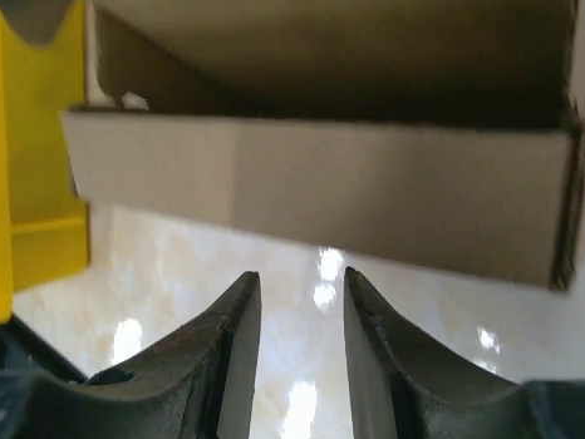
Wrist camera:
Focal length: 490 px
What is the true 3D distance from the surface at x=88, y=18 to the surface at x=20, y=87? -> approx. 5.8 centimeters
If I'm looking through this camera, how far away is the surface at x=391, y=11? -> approx. 10.2 centimeters
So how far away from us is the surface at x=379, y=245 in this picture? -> approx. 9.0 centimeters
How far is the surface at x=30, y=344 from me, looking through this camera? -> approx. 35.7 centimeters
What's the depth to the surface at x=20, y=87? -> approx. 24.3 centimeters
